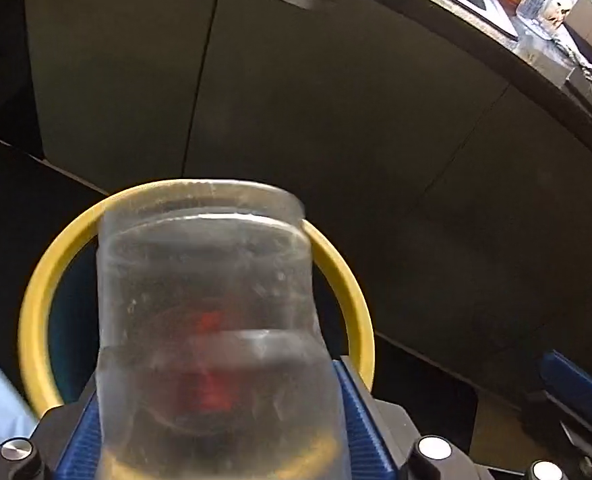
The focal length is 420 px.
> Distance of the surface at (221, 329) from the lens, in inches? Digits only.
3.3
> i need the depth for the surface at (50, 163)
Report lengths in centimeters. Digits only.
95.2
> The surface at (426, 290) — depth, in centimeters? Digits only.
82.5
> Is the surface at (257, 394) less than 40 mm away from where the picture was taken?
No.
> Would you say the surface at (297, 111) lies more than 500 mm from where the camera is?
Yes.
